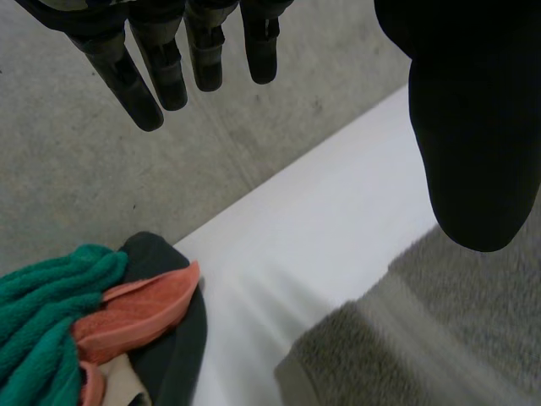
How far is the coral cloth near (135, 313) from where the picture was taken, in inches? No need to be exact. 13 in
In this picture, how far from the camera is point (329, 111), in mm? 727 mm
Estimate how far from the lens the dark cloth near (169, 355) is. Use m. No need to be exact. 0.31 m
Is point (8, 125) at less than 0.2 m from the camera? no
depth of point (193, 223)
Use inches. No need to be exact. 25 in
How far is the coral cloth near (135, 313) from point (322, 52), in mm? 616 mm
